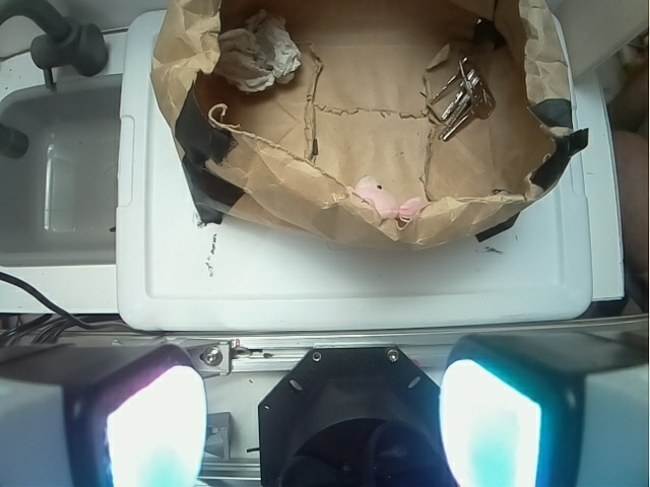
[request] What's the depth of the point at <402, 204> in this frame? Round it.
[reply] 28 cm
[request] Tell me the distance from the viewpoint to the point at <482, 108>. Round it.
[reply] 28 cm
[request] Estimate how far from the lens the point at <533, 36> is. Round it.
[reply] 18 cm
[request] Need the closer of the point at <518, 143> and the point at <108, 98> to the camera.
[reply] the point at <518, 143>
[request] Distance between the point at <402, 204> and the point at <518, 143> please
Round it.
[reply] 11 cm
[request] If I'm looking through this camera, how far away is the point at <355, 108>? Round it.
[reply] 29 cm
